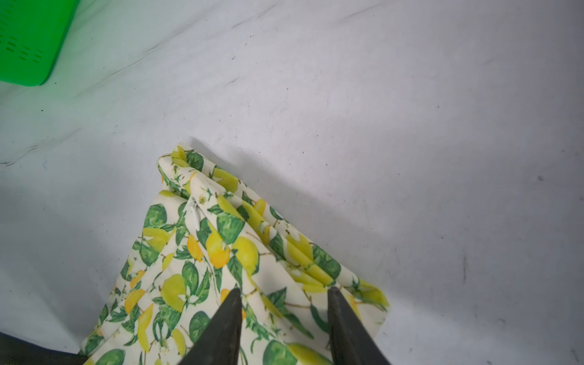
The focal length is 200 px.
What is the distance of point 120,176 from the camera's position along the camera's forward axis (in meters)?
0.224

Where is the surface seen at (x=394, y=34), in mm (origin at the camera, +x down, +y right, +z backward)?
(-97, 78, -143)

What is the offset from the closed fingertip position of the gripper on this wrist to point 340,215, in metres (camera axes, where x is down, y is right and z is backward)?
(-0.028, 0.040, -0.048)

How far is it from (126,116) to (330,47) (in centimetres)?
22.9

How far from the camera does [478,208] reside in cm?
11.7

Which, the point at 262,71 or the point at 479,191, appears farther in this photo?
the point at 262,71

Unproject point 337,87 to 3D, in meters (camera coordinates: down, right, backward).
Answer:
(-0.065, 0.040, -0.152)

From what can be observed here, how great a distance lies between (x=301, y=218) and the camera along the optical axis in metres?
0.151

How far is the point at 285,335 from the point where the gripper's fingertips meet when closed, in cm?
2.0

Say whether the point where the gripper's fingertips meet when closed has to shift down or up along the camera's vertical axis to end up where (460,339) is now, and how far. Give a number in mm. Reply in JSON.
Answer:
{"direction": "down", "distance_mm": 33}

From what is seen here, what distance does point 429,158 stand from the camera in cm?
12.8

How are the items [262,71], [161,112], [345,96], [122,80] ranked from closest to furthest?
1. [345,96]
2. [262,71]
3. [161,112]
4. [122,80]

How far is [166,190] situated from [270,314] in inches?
5.28

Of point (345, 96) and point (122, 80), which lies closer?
point (345, 96)

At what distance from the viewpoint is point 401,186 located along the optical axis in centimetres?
13.1

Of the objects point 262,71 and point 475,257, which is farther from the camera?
point 262,71

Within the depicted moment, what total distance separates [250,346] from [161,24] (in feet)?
0.985

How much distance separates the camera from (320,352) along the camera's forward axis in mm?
95

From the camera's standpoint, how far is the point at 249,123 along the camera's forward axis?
0.572 feet

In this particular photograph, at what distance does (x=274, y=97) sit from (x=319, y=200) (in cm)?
8.7

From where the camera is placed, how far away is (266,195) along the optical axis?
0.533ft

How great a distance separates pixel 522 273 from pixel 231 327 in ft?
0.492

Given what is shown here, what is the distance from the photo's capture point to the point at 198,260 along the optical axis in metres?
0.157

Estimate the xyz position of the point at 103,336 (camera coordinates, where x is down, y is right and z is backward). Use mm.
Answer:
(130, -160, -181)

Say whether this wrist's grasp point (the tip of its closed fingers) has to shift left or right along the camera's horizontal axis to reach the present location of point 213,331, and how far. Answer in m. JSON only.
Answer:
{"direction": "left", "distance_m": 0.022}

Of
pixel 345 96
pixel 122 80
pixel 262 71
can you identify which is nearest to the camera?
pixel 345 96

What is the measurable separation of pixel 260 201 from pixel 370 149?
0.086 m
